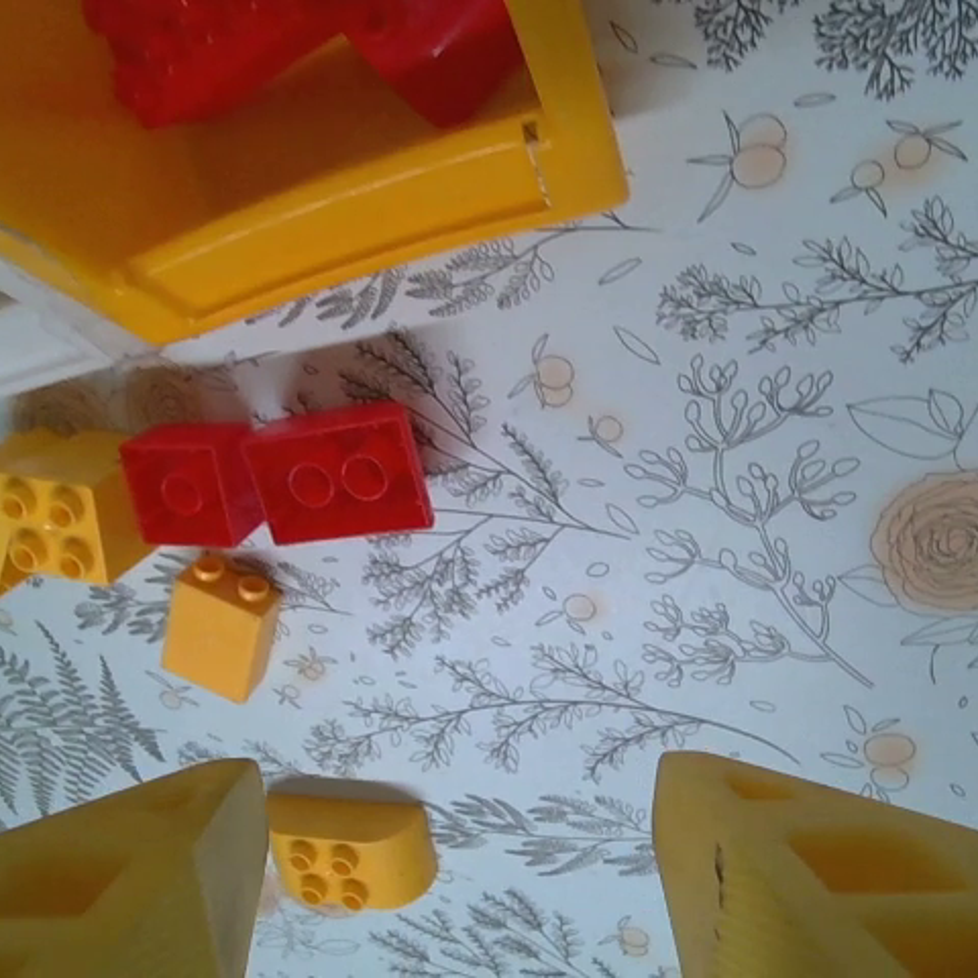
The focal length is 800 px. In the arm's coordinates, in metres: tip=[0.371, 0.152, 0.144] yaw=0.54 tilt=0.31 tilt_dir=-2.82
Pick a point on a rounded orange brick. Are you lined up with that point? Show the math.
Rounded orange brick: at (345, 854)
Where the gripper would land: (600, 449)
Gap right in the picture ≈ -0.076 m
Gap up in the picture ≈ -0.147 m
Picture right, in the arm's axes = (cos(yaw), sin(yaw)) = (cos(0.54), sin(0.54)) = (0.858, 0.514)
Picture up, in the arm's axes = (-sin(yaw), cos(yaw)) = (-0.514, 0.858)
Move = gap right × picture right + gap up × picture up = -0.076 × (0.858, 0.514) + (-0.147) × (-0.514, 0.858) = (0.010, -0.165) m
New position = tip + move = (0.371, 0.152) + (0.010, -0.165) = (0.381, -0.013) m
Distance to move = √(0.010² + (-0.165)²) = 0.165 m
Lined up (within 0.02 m)? 0.165 ≥ 0.02, so no
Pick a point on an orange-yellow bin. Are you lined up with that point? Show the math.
Orange-yellow bin: at (384, 204)
Where the gripper would land: (600, 449)
Gap right in the picture ≈ -0.040 m
Gap up in the picture ≈ 0.063 m
Picture right, in the arm's axes = (cos(yaw), sin(yaw)) = (cos(0.54), sin(0.54)) = (0.858, 0.514)
Picture up, in the arm's axes = (-sin(yaw), cos(yaw)) = (-0.514, 0.858)
Move = gap right × picture right + gap up × picture up = -0.040 × (0.858, 0.514) + 0.063 × (-0.514, 0.858) = (-0.067, 0.033) m
New position = tip + move = (0.371, 0.152) + (-0.067, 0.033) = (0.304, 0.185) m
Distance to move = √((-0.067)² + 0.033²) = 0.075 m
Lined up (within 0.02 m)? 0.075 ≥ 0.02, so no
